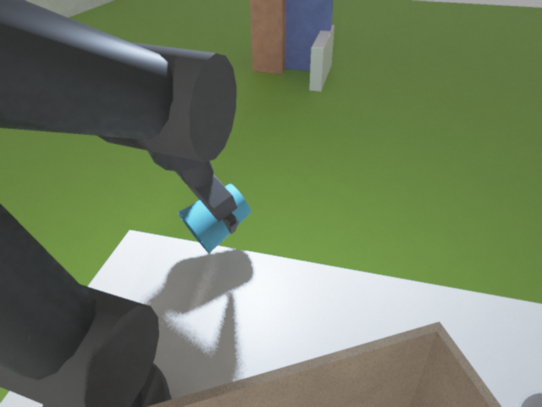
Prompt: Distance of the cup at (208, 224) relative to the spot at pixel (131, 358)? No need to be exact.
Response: 26cm.

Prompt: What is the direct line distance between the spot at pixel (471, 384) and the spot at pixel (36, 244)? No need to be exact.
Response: 32cm.

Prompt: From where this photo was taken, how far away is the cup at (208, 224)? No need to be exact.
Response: 64cm.

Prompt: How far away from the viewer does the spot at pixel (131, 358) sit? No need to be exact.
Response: 41cm.

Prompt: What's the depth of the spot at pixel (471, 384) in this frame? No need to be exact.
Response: 32cm.

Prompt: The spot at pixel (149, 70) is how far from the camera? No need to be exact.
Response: 37cm.

